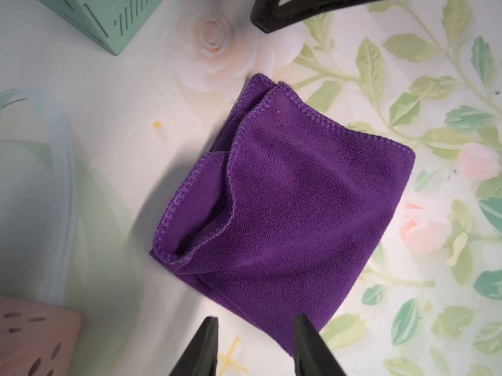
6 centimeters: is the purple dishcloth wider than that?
yes
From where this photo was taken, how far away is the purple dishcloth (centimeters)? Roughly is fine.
16 centimeters
